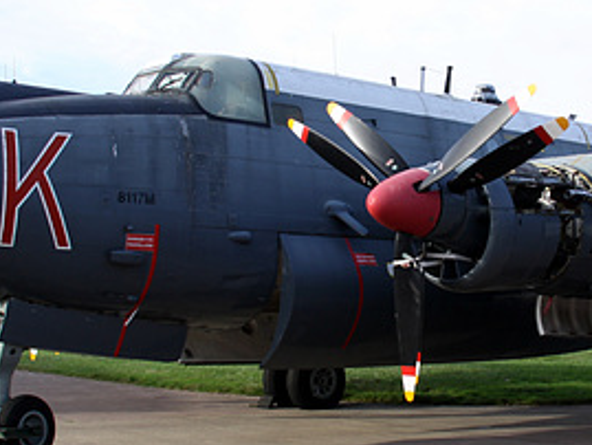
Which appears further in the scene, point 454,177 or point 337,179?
point 337,179

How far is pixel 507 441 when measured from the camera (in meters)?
12.8

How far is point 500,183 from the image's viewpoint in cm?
1134

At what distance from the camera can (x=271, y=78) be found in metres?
13.0

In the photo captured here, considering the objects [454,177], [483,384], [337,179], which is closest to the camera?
[454,177]

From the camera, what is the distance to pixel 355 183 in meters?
13.4

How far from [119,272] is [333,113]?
298 centimetres

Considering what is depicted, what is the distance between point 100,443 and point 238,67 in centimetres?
486

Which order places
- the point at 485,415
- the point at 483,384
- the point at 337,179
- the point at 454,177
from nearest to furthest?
the point at 454,177 → the point at 337,179 → the point at 485,415 → the point at 483,384

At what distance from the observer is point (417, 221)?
10.9m

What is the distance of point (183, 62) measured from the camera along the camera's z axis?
12.8 meters

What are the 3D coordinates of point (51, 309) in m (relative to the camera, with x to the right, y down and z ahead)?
(-2.61, 0.93, 11.53)

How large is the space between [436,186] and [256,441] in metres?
4.24

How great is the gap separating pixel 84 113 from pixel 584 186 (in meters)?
5.85

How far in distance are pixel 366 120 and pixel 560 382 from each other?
10297 millimetres

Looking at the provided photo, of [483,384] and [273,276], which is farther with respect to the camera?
[483,384]

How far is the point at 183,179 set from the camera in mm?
11908

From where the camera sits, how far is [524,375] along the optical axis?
2362 cm

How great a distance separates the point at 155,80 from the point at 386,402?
27.5ft

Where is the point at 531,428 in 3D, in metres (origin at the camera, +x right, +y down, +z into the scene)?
(3.26, 2.85, 14.23)

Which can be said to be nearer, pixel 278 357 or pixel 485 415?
pixel 278 357

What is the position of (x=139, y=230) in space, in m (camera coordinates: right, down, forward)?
(-1.69, 0.08, 11.58)

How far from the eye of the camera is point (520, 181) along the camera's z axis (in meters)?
11.6
